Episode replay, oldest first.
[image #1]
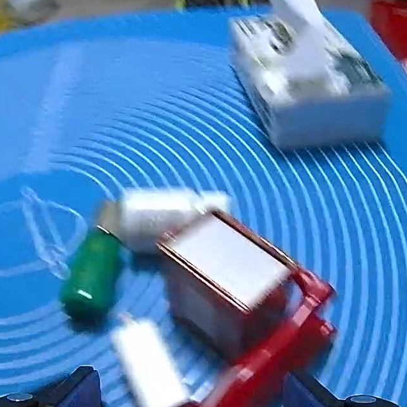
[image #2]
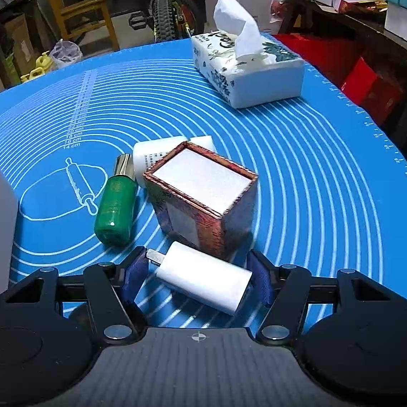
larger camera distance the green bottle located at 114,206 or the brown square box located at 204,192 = green bottle
